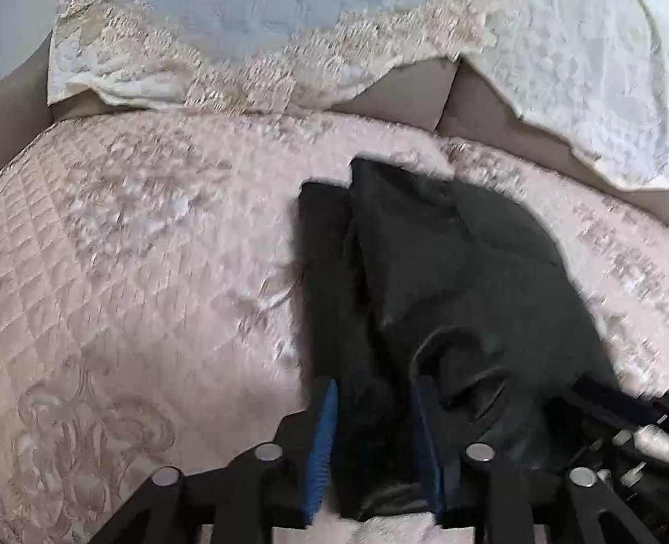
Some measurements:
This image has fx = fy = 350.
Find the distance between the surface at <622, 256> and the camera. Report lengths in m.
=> 0.351 meters
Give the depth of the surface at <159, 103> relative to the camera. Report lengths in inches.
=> 15.4 inches
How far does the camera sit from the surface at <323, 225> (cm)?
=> 22.2 centimeters
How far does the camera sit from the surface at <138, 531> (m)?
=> 0.047 meters
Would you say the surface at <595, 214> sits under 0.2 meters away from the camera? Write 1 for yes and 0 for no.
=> 0
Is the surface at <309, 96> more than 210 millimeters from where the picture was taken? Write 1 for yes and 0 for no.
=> 1
